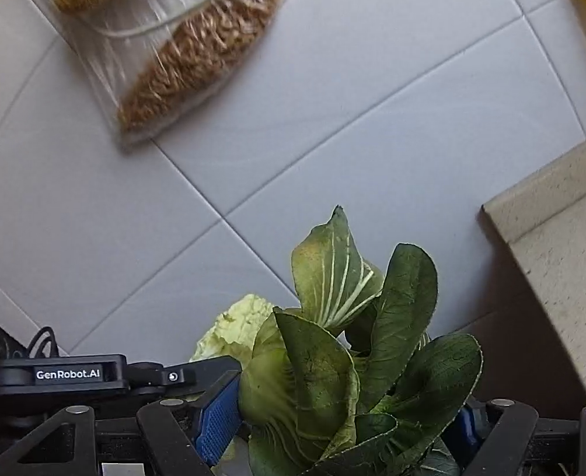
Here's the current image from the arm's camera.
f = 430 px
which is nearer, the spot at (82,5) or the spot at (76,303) The spot at (82,5)
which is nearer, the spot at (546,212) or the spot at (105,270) The spot at (546,212)
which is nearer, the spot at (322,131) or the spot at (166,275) The spot at (322,131)
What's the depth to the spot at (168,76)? 12.2 inches
